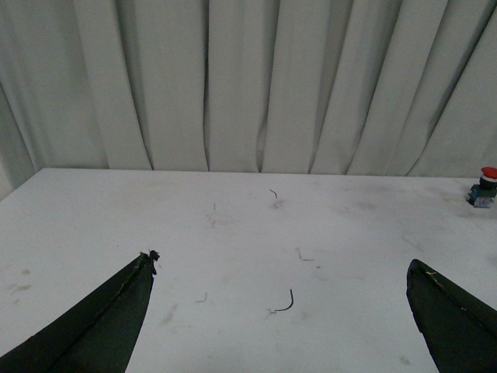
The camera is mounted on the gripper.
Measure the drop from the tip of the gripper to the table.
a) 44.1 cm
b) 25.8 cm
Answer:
b
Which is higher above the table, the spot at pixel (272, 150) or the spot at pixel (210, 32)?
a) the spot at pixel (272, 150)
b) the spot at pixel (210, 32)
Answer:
b
